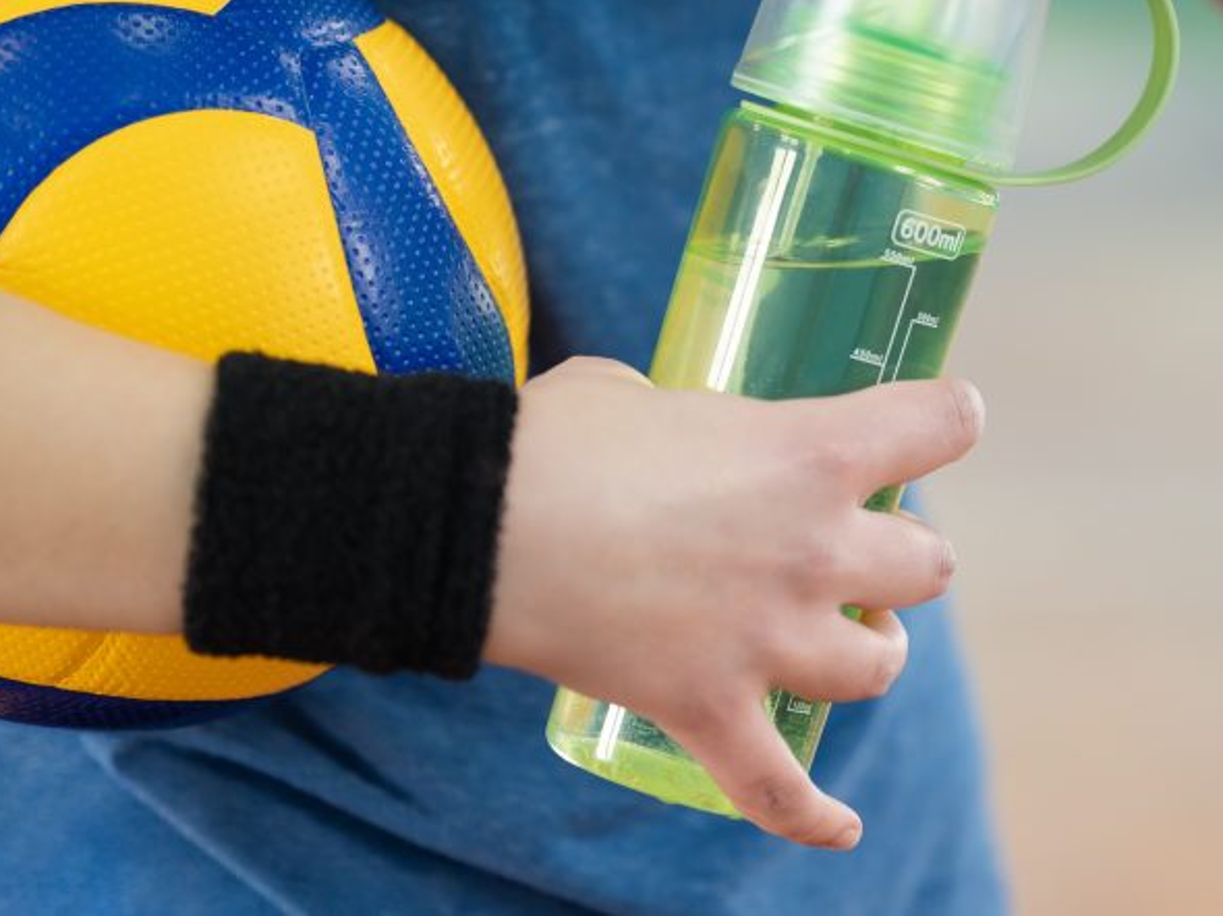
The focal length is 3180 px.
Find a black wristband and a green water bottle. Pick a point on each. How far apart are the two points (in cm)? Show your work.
Black wristband: at (347, 514), depth ≈ 68.7 cm
Green water bottle: at (861, 166), depth ≈ 77.8 cm
Difference across the image ≈ 13.7 cm
Depth difference = 77.8 - 68.7 = 9.1 cm
Total distance = √(difference across the image² + depth difference²) = √(13.7² + 9.1²) = 16.4 cm
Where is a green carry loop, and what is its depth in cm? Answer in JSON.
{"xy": [1149, 79], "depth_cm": 80.9}
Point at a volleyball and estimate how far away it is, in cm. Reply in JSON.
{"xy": [164, 216], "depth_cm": 77.3}
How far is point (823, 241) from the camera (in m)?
0.780
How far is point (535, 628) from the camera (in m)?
0.696
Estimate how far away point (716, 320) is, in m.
0.791
